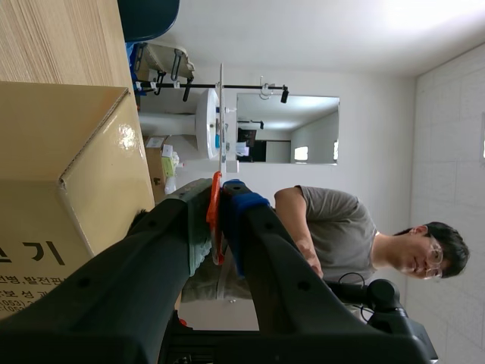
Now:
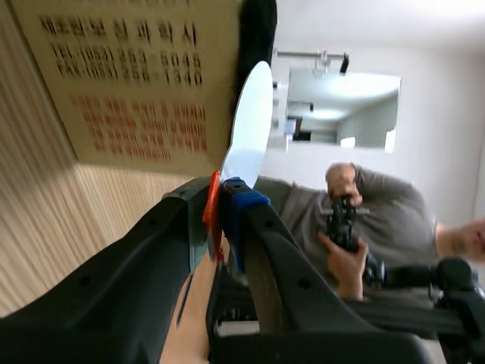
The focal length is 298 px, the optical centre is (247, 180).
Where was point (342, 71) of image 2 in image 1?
[283, 101]
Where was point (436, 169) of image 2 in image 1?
[376, 180]
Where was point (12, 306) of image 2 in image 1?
out of view
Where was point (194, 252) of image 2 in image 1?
on the gripper
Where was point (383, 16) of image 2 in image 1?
[316, 46]
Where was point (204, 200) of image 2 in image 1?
on the gripper
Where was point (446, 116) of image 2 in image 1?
[381, 131]
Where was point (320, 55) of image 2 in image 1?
[262, 87]
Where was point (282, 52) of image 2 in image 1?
[227, 85]
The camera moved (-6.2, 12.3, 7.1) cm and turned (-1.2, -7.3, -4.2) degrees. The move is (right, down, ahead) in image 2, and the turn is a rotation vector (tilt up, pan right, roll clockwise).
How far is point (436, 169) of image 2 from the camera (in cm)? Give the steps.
In image 1: (376, 180)
Lens distortion: small
With the camera's turn undone = (376, 180) rotated by (1.2, 7.3, 4.2) degrees = (424, 185)
Parallax in y = 185 - 169 = 16 px
Pixels from centre = 185 - 180 = 5 px
Depth = (focal length * move down - pixels from centre * move ahead) / parallax = (298 * 12.3 - 5 * 7.1) / 16 = (3665.4 - 35.5) / 16 = 3629.9 / 16 = 226.9 cm
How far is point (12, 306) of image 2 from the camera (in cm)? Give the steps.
In image 1: out of view, so can't triangulate
Depth by eye ~ 15.8 cm
